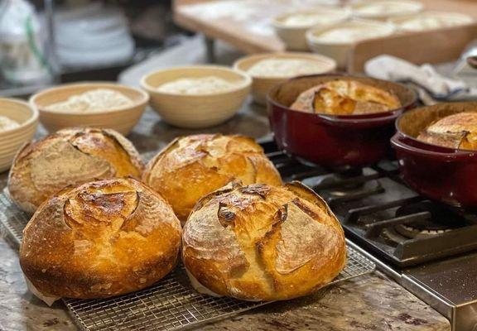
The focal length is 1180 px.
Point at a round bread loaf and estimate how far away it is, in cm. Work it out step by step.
Position in the image: (263, 242)
Endpoints: (182, 242), (344, 243)
Span in pixels = sqrt((344 - 182)^2 + (243 - 242)^2) = 162 px
Physical span ≈ 22.5 cm
Depth = focal length * physical span / span in pixels = 1180 * 22.5 / 162 = 163.9 cm
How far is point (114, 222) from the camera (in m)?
1.66
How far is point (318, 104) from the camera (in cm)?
200.4
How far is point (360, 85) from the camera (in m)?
2.06
